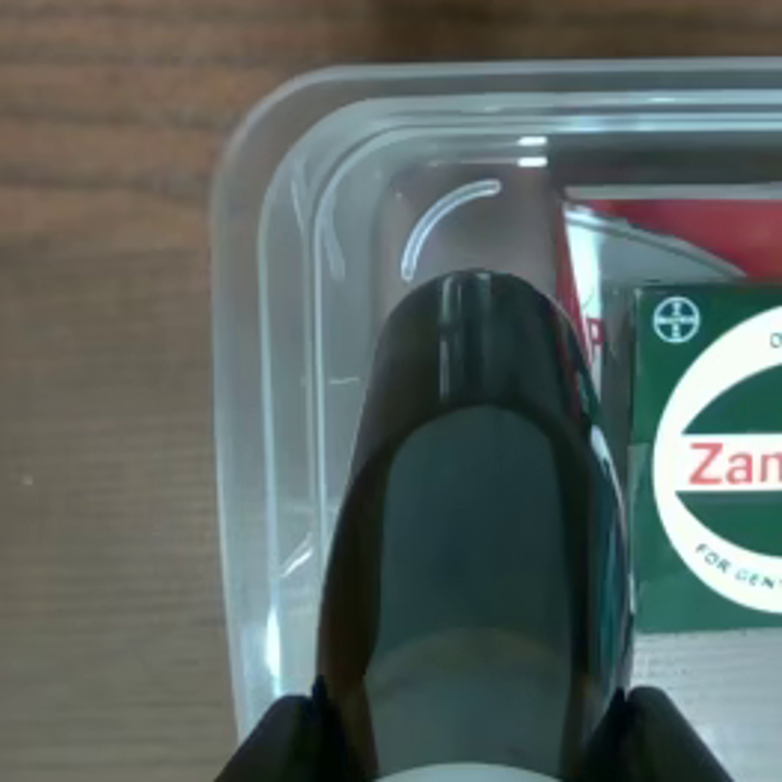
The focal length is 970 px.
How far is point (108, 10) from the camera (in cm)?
21.8
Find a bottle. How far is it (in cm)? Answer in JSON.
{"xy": [474, 619], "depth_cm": 8.9}
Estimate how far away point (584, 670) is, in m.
0.089
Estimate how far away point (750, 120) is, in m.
0.219
